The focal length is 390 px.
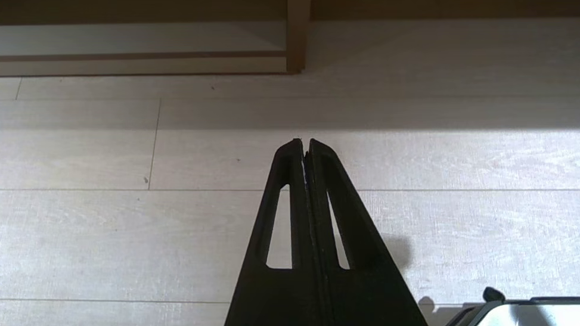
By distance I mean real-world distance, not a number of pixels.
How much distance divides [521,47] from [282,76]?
49.7 cm

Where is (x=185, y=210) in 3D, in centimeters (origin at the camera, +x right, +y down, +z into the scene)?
(-18.8, 8.6, 69.2)

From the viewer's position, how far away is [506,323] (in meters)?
0.405

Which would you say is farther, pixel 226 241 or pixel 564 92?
pixel 564 92

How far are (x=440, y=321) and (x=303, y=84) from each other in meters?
0.495

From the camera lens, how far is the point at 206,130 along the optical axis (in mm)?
751

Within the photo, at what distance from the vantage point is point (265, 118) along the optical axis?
2.496 feet

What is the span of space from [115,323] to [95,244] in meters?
0.142

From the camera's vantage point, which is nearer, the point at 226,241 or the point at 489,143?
the point at 226,241

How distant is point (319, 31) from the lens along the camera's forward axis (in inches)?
32.94

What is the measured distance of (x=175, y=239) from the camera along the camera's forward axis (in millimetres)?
673

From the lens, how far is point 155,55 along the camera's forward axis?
0.730 m

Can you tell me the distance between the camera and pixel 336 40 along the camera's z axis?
2.716 ft

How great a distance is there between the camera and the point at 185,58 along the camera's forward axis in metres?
0.741

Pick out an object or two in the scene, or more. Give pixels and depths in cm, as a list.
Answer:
- shoe shelf (85, 39): 73.7 cm

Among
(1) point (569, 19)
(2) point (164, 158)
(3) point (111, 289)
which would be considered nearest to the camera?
(3) point (111, 289)

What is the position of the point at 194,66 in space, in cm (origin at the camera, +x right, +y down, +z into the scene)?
(-19.1, -19.4, 76.7)

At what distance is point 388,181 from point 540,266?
11.22 inches
